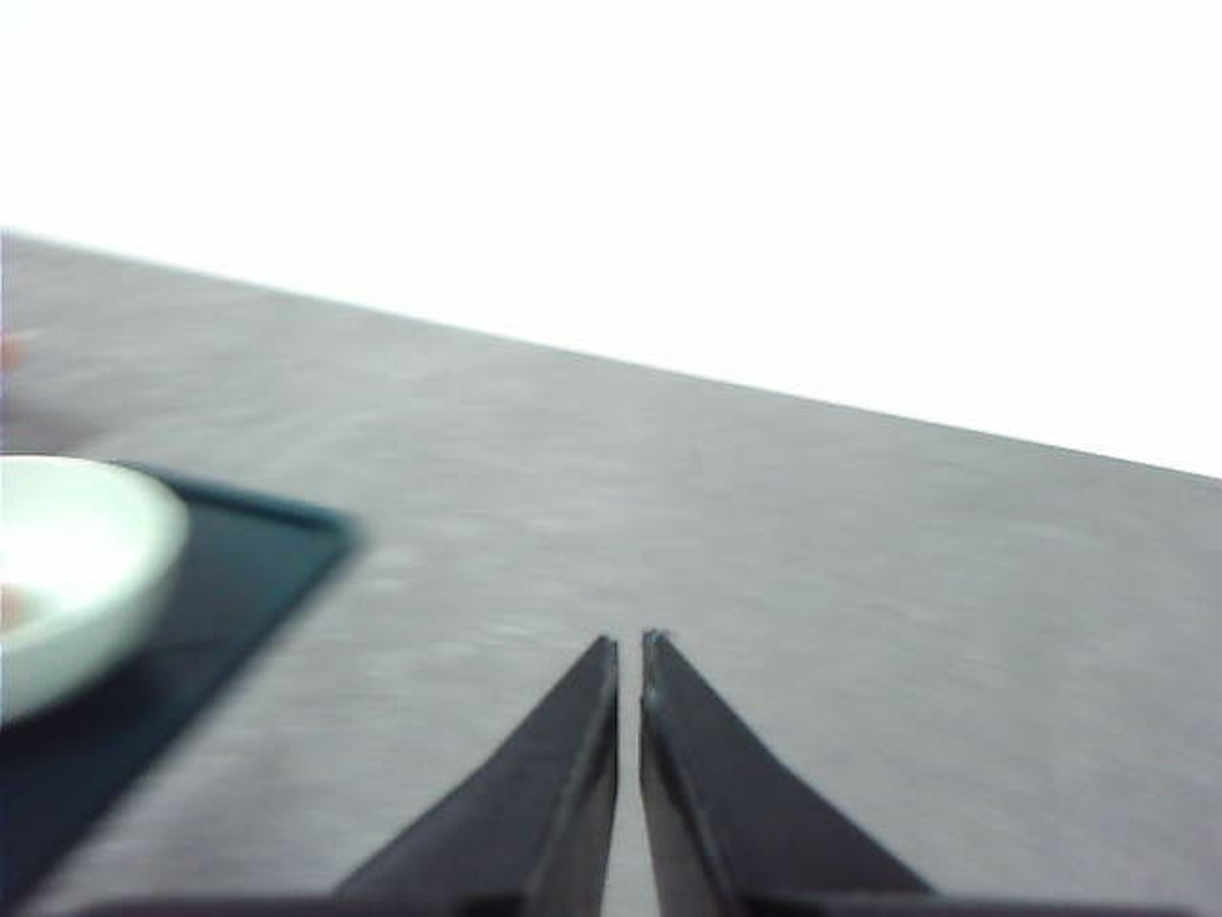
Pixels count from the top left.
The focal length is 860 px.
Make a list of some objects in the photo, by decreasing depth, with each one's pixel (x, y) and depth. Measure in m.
dark tray: [251, 560]; 0.410 m
white bowl: [90, 553]; 0.345 m

